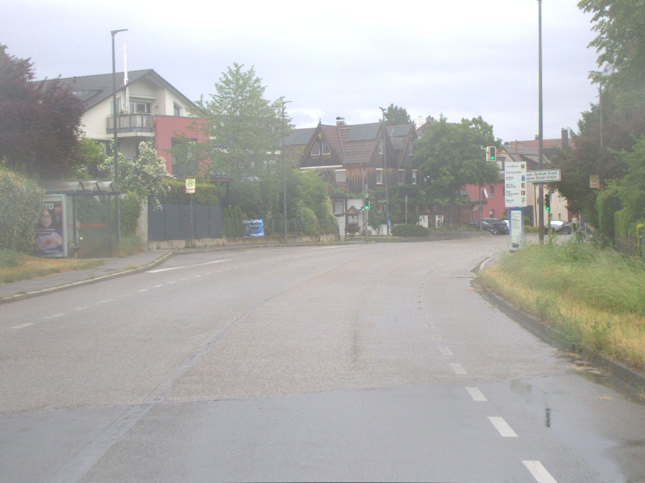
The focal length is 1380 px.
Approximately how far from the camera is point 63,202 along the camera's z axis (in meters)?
44.6

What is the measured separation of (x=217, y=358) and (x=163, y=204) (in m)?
45.4

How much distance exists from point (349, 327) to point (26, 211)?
913 inches

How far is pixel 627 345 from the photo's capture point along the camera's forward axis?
14.0 m

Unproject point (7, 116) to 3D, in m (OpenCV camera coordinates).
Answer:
(-10.03, -3.96, 44.06)

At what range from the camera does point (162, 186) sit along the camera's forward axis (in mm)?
58890

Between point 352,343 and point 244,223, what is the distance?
5769 cm

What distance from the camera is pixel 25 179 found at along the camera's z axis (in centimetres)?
4104

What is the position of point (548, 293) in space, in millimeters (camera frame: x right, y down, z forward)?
(3853, 885, 23572)

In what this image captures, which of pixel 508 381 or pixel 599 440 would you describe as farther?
pixel 508 381

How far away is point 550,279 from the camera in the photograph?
2566 centimetres

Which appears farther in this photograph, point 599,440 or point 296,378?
point 296,378

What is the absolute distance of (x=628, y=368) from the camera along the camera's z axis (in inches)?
528

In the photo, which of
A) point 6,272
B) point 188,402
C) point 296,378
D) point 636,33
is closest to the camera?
point 188,402

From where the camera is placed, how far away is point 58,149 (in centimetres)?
4613

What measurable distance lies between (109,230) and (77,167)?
194 inches

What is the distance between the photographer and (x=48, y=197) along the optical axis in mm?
42788

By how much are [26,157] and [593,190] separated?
100ft

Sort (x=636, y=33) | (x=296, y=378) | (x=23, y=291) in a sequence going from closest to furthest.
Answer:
(x=296, y=378) → (x=23, y=291) → (x=636, y=33)

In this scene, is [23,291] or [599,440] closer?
[599,440]

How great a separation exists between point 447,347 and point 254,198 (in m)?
62.1

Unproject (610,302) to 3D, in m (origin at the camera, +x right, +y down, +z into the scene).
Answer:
(4.07, 0.86, 19.48)

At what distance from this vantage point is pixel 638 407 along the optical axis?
1139 cm
